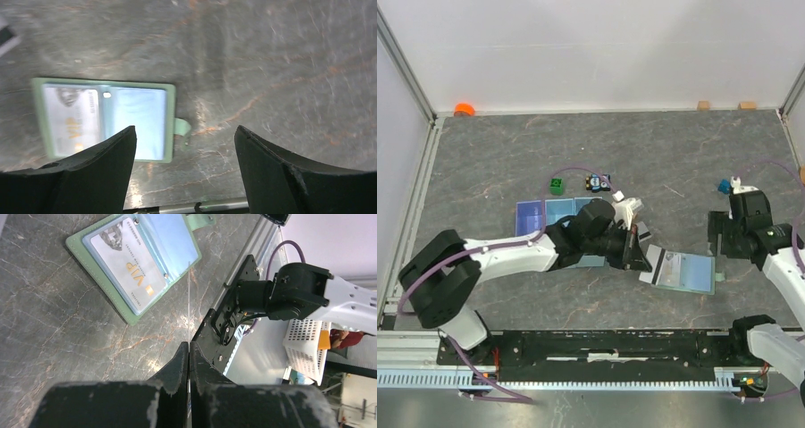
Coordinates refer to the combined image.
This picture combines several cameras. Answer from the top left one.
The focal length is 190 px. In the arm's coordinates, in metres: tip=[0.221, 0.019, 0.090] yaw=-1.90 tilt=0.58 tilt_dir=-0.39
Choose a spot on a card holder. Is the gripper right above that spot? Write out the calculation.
Card holder: pixel (105, 118)
Going straight down, the gripper lands at: (183, 99)
Error right in the image: about -0.094 m
Error up in the image: about -0.019 m
Image right, in the arm's axes = (cos(yaw), sin(yaw)) = (cos(-1.90), sin(-1.90)) = (-0.323, -0.946)
Image up, in the arm's axes = (-sin(yaw), cos(yaw)) = (0.946, -0.323)
Move = error right * image right + error up * image up = -0.094 * (-0.323, -0.946) + (-0.019) * (0.946, -0.323) = (0.012, 0.095) m
Target = tip + move = (0.221, 0.019) + (0.012, 0.095) = (0.233, 0.114) m
Distance to move = sqrt(0.012^2 + 0.095^2) = 0.096 m
Lined up (within 0.02 m)? 0.096 >= 0.02, so no
